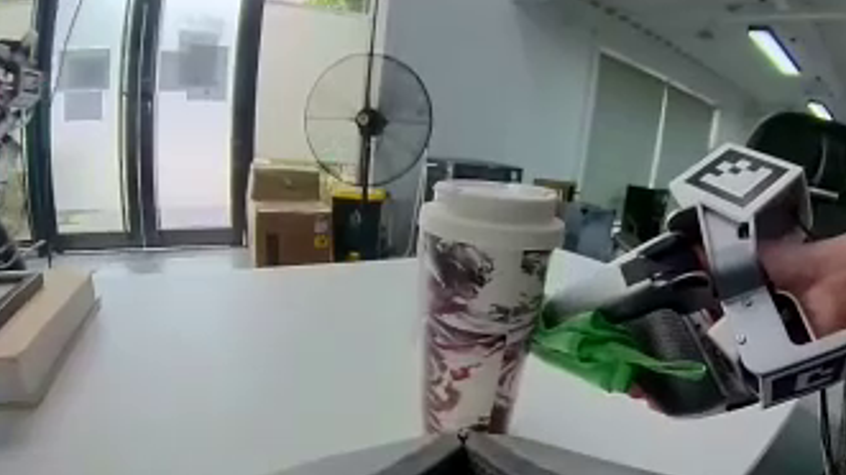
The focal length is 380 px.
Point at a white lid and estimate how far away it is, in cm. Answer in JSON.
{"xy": [492, 203], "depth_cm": 20.4}
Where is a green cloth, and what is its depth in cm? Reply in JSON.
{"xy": [607, 351], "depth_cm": 22.4}
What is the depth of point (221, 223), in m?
2.800
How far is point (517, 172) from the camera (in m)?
2.866
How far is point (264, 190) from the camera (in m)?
2.447
